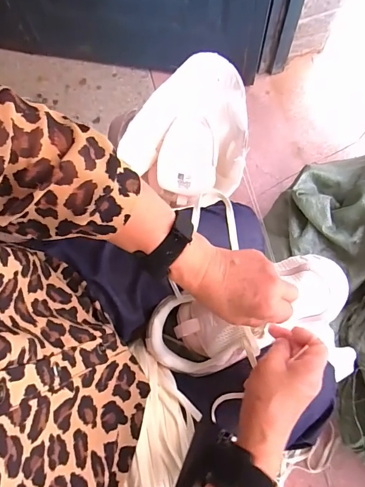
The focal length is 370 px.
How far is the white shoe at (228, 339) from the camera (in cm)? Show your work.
Edge pixels: (145, 339), (353, 348)
Actual span parallel to the image plane ≈ 26.7 cm
Span in the image = √((353 - 145)² + (348 - 339)²) = 208 px
Distance from the camera = focal length · actual span / span in the image = 370 · 26.7 / 208 = 47.5 cm
